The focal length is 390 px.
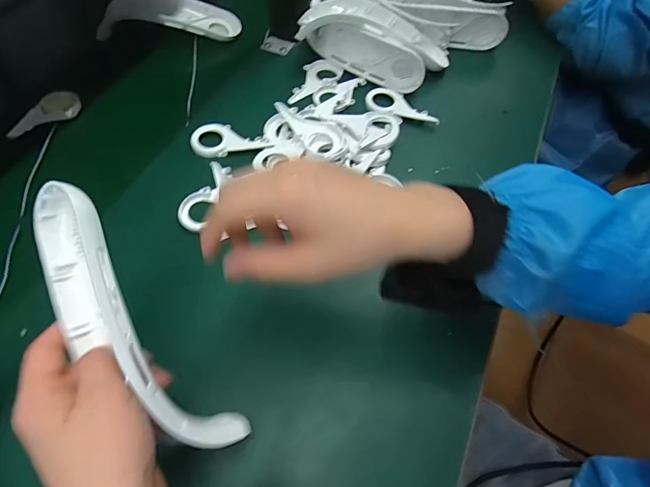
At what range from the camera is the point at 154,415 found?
22.7cm

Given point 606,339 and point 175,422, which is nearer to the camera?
point 175,422

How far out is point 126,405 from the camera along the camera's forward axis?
20.7 centimetres

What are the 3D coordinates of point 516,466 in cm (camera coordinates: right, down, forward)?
(20.3, 23.7, 41.8)

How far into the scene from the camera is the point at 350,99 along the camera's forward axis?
0.485 m

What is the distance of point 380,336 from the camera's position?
331 millimetres

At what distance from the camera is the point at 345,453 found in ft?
1.020

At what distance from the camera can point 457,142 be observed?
18.54 inches

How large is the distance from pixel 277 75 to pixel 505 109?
0.983 ft

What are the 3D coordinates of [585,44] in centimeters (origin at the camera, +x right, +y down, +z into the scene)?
(35.2, -26.8, 53.0)

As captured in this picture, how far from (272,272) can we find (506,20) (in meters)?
0.510

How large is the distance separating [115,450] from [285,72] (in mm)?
464

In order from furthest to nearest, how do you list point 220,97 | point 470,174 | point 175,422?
point 220,97
point 470,174
point 175,422

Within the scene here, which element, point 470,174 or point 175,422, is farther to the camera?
point 470,174

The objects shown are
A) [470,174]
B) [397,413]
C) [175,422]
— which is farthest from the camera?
[470,174]

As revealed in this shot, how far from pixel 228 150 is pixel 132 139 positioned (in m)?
0.126

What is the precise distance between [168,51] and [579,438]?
0.777m

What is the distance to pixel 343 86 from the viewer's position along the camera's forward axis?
0.497 meters

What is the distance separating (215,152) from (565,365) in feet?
1.771

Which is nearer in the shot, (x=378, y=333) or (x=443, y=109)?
(x=378, y=333)

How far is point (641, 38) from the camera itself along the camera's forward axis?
1.611ft

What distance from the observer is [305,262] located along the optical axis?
0.221m

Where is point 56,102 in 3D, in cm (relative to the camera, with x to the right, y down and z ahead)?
(-32.9, -17.2, 48.2)
